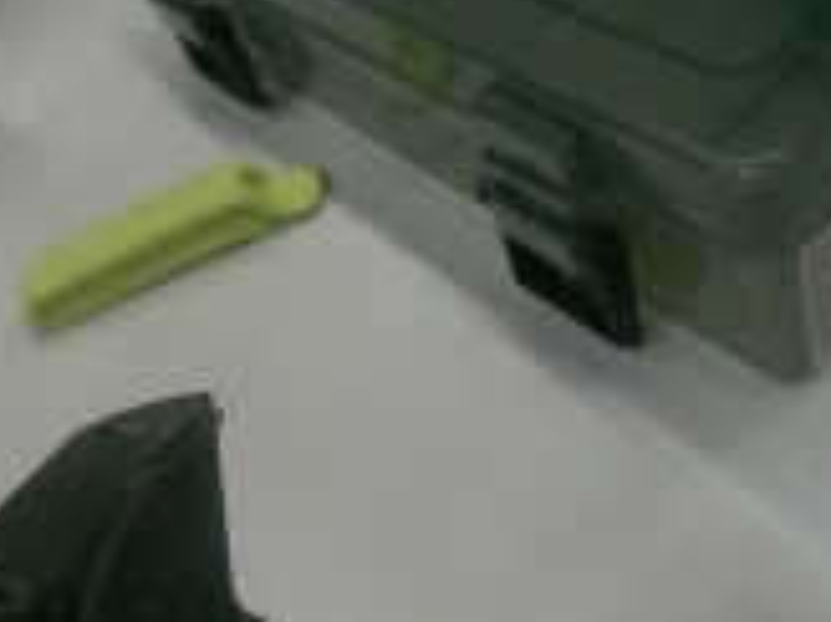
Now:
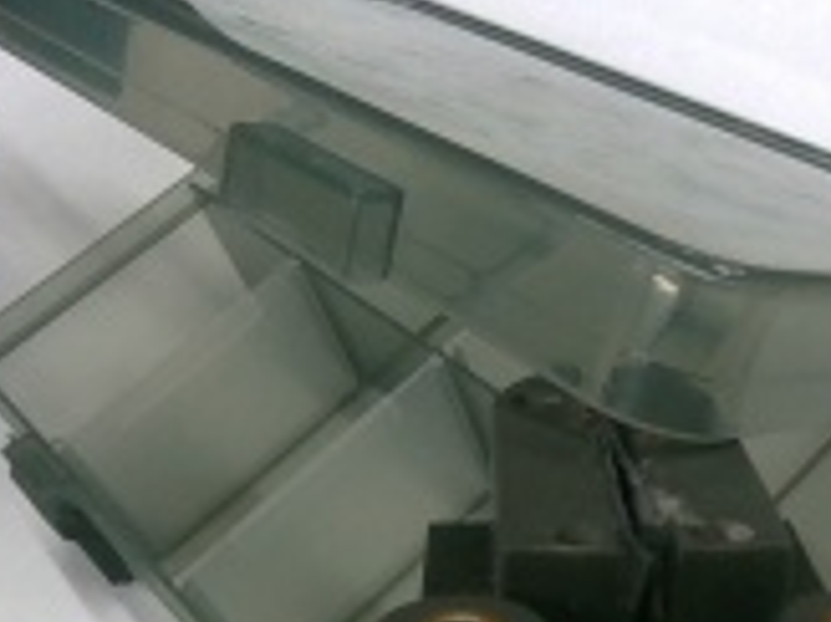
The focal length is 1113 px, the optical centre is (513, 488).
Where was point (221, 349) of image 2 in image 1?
out of view
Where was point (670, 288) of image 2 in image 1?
out of view
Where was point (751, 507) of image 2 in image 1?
out of view
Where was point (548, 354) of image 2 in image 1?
out of view
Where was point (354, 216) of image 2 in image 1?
out of view
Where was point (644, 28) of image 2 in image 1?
out of view
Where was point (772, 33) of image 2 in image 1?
out of view
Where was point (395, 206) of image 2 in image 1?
out of view
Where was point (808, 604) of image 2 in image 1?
on the gripper
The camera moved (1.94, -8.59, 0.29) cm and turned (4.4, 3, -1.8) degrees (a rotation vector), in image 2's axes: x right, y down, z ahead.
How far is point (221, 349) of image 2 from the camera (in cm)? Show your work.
In image 1: out of view, so can't triangulate
Estimated depth ≈ 23.0 cm
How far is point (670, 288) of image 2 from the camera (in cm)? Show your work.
In image 1: out of view, so can't triangulate
Estimated depth ≈ 8.5 cm
